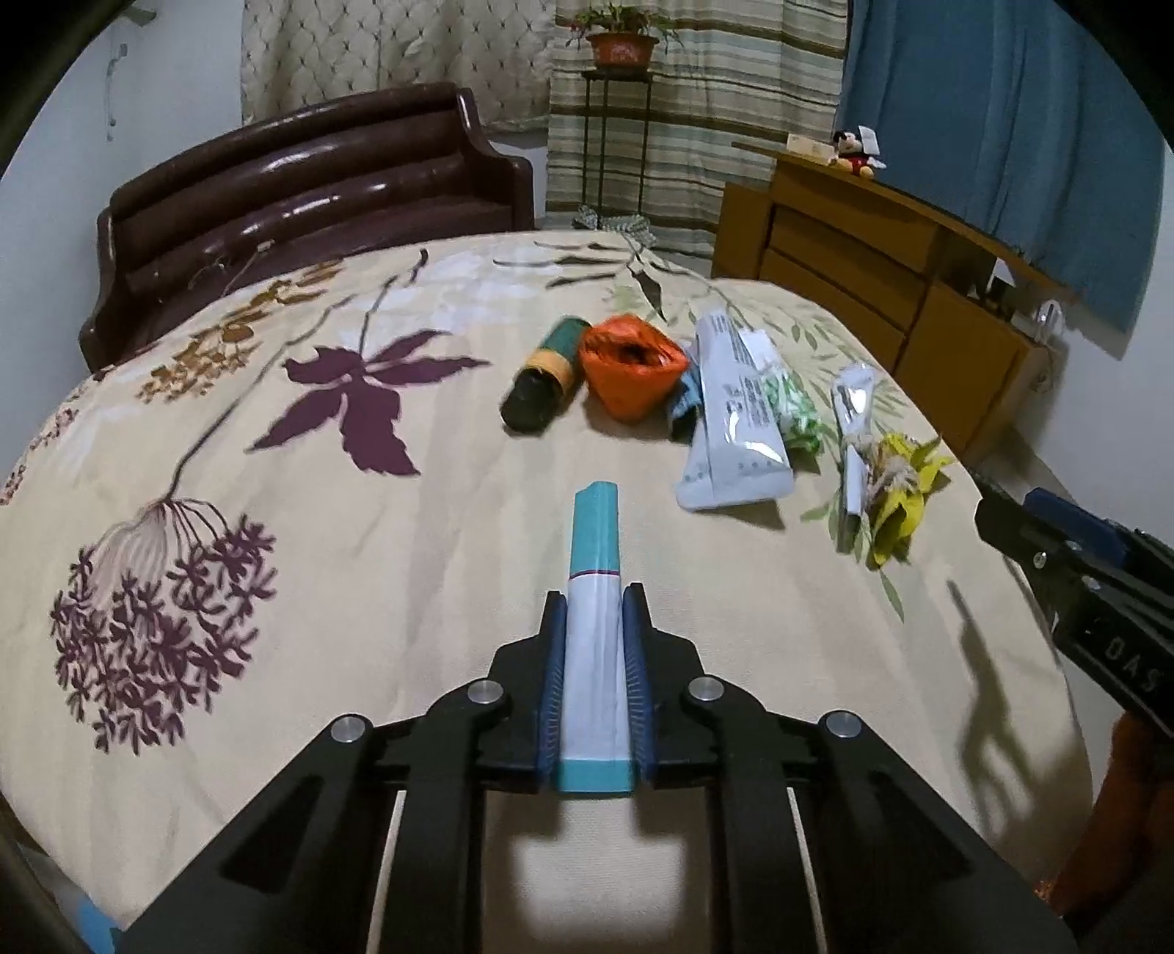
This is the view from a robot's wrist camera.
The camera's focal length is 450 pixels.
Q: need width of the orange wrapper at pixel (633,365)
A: Probably around 4.3cm.
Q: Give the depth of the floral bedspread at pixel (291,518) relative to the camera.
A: It's about 14.8cm away.
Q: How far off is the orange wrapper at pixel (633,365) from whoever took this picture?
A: Estimated at 18.1cm.
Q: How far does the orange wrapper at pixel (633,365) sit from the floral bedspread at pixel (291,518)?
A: Best guess: 15.2cm.
